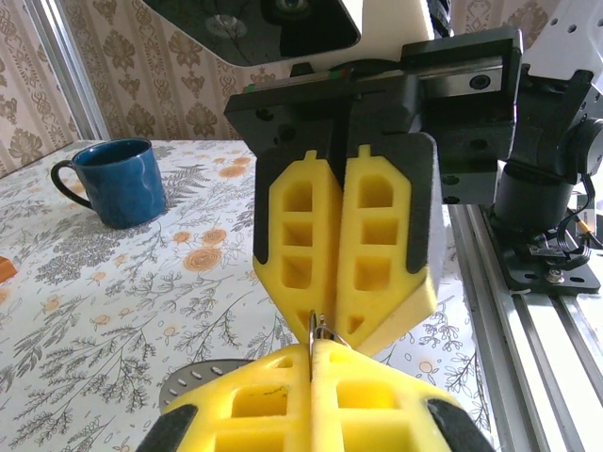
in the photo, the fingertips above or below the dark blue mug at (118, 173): below
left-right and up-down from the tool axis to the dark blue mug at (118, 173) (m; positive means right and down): (-0.208, 0.051)
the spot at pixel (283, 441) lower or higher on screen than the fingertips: lower
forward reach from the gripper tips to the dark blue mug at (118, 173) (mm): 315
